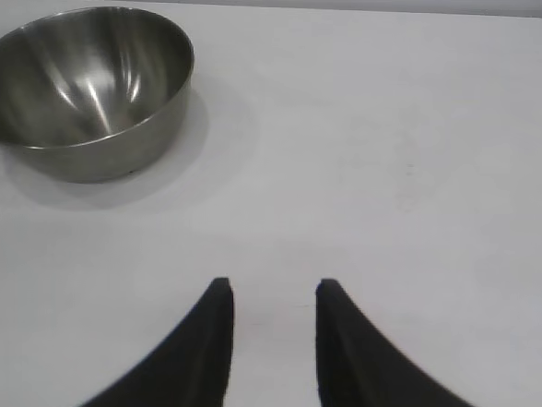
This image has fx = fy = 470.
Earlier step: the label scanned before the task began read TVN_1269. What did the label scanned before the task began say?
The scanned label read TVN_1269.
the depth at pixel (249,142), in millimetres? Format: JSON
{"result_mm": 370}
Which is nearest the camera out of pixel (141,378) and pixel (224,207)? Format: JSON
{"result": "pixel (141,378)"}
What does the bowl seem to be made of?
The bowl looks like it is made of shiny metal, perhaps stainless steel.
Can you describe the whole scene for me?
A shiny grey bowl sits near the top left corner of a plain, pale surface. Two dark gripper fingers reach in from the bottom edge, and the rest of the surface is mostly bare.
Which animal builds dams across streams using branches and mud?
A beaver
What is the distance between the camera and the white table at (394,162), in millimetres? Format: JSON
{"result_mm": 351}
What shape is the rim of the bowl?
The rim of the bowl is round.
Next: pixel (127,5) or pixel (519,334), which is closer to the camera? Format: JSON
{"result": "pixel (519,334)"}
